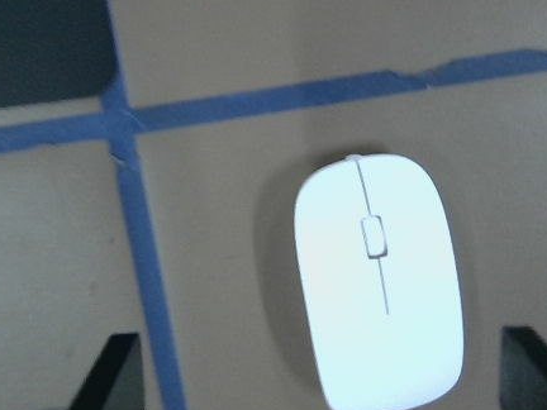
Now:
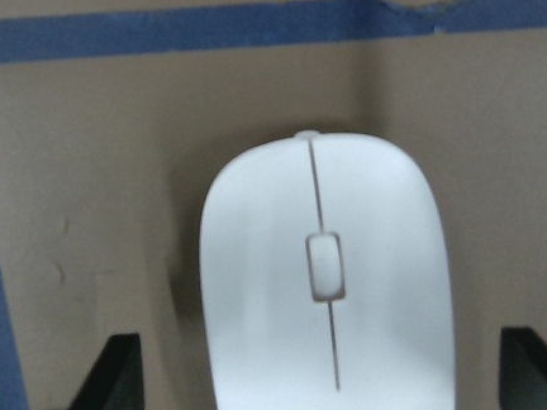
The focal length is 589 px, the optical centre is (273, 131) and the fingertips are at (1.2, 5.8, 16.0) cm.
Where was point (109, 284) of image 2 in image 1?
[230, 265]
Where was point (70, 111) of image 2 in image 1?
[204, 157]
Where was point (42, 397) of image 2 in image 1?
[187, 350]
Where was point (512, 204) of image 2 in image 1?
[487, 190]
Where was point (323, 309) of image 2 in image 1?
[374, 262]
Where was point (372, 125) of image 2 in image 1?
[394, 149]
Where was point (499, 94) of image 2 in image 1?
[471, 122]
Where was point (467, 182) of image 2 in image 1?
[457, 179]
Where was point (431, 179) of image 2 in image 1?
[434, 179]
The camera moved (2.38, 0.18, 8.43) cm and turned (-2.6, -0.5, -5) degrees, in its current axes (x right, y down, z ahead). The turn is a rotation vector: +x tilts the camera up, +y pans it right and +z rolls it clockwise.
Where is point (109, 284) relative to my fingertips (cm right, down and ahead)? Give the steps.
In image 1: (230, 265)
Lens distortion: small
Without the rotation = (230, 265) rotated by (2.6, 0.5, 5) degrees = (225, 233)
Shift in x = 225 - 109 = 116 px
Pixels from centre = 225 - 273 = -48 px
Depth = (focal length * move right - pixels from centre * move ahead) / shift = (589 * 2.38 - (-48) * 8.43) / 116 = (1401.82 - (-404.64)) / 116 = 1806.46 / 116 = 15.6 cm
Right of the camera = (x - centre x) * depth / focal length = (109 - 273) * 15.6 / 589 = -4.3 cm
Down from the camera = (y - centre y) * depth / focal length = (284 - 131) * 15.6 / 589 = 4.1 cm
Offset = (right, down, depth) - fingertips = (-4.3, 4.1, 15.6) - (1.2, 5.8, 16.0) = (-5.5, -1.7, -0.4) cm
Is that point where the fingertips would close? no
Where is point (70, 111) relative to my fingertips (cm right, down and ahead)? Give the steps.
In image 1: (204, 157)
Lens distortion: small
Without the rotation = (204, 157) rotated by (2.6, 0.5, 5) degrees = (208, 124)
Shift in x = 208 - 70 = 138 px
Pixels from centre = 208 - 273 = -65 px
Depth = (focal length * move right - pixels from centre * move ahead) / shift = (589 * 2.38 - (-65) * 8.43) / 138 = (1401.82 - (-547.95)) / 138 = 1949.77 / 138 = 14.1 cm
Right of the camera = (x - centre x) * depth / focal length = (70 - 273) * 14.1 / 589 = -4.9 cm
Down from the camera = (y - centre y) * depth / focal length = (111 - 131) * 14.1 / 589 = -0.5 cm
Offset = (right, down, depth) - fingertips = (-4.9, -0.5, 14.1) - (1.2, 5.8, 16.0) = (-6.1, -6.3, -1.9) cm
Is that point where the fingertips would close? no
